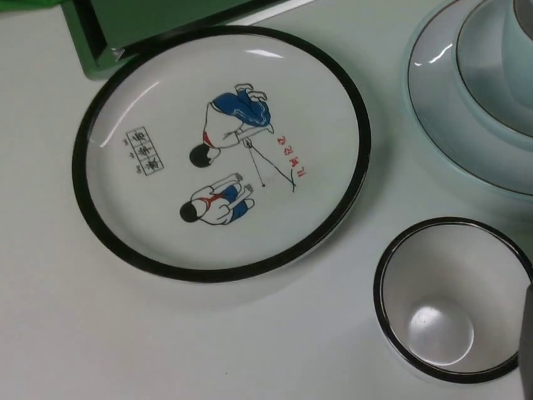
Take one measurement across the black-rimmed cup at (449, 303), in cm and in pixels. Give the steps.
Actual span: about 7.6 cm
Endpoints: (434, 376), (467, 219)
Apparent span = sqrt((467 - 434)^2 + (376 - 219)^2) = 160 px
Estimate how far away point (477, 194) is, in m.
0.369
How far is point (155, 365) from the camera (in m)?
0.322
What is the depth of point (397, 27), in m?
0.438
